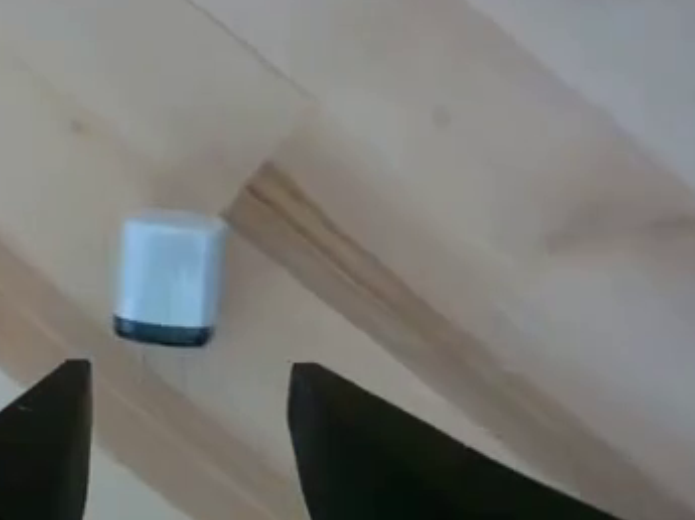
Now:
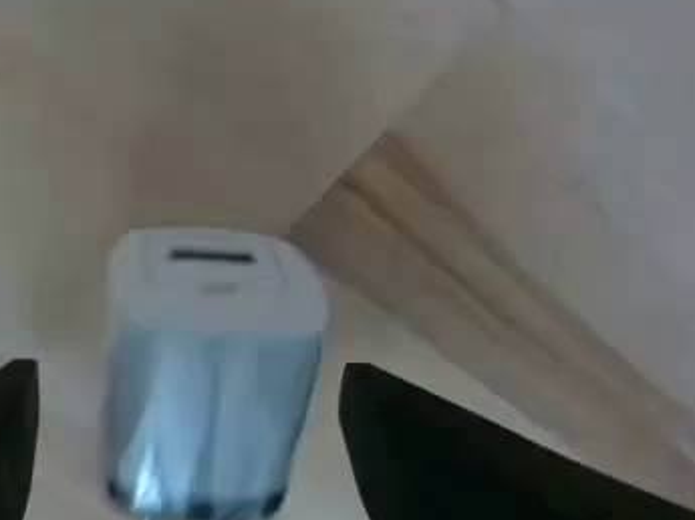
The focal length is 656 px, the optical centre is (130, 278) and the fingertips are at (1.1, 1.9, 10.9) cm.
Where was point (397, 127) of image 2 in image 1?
[271, 159]
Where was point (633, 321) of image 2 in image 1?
[425, 277]
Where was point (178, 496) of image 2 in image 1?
[147, 324]
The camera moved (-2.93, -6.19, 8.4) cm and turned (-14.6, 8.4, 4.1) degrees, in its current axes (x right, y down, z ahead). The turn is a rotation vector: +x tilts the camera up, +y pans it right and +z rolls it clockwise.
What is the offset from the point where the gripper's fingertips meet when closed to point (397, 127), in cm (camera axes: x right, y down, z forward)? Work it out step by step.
In image 1: (271, 159)
Lens distortion: small
Corrected for the turn = (271, 159) rotated by (14.6, -8.4, -4.1) degrees = (164, -29)
Parallax in x = 164 - 397 = -233 px
Pixels from centre = 164 - 130 = 34 px
Depth = (focal length * move right - pixels from centre * move ahead) / parallax = (656 * (-2.93) - 34 * 8.4) / (-233) = (-1922.08 - 285.6) / (-233) = -2207.68 / (-233) = 9.5 cm
Right of the camera = (x - centre x) * depth / focal length = (397 - 130) * 9.5 / 656 = 3.9 cm
Down from the camera = (y - centre y) * depth / focal length = (127 - 278) * 9.5 / 656 = -2.2 cm
From the fingertips = (right, down, depth) - fingertips = (3.9, -2.2, 9.5) - (1.1, 1.9, 10.9) = (2.8, -4.1, -1.4) cm
Between the fingers? no
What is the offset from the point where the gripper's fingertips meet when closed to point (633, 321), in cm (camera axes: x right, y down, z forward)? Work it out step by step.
In image 1: (425, 277)
Lens distortion: small
Corrected for the turn = (425, 277) rotated by (14.6, -8.4, -4.1) degrees = (317, 93)
Parallax in x = 317 - 633 = -316 px
Pixels from centre = 317 - 130 = 187 px
Depth = (focal length * move right - pixels from centre * move ahead) / parallax = (656 * (-2.93) - 187 * 8.4) / (-316) = (-1922.08 - 1570.8) / (-316) = -3492.88 / (-316) = 11.1 cm
Right of the camera ~ 8.7 cm
Down from the camera ~ 0.7 cm
From the fingertips = (right, down, depth) - fingertips = (8.7, 0.7, 11.1) - (1.1, 1.9, 10.9) = (7.6, -1.2, 0.2) cm
Between the fingers? no
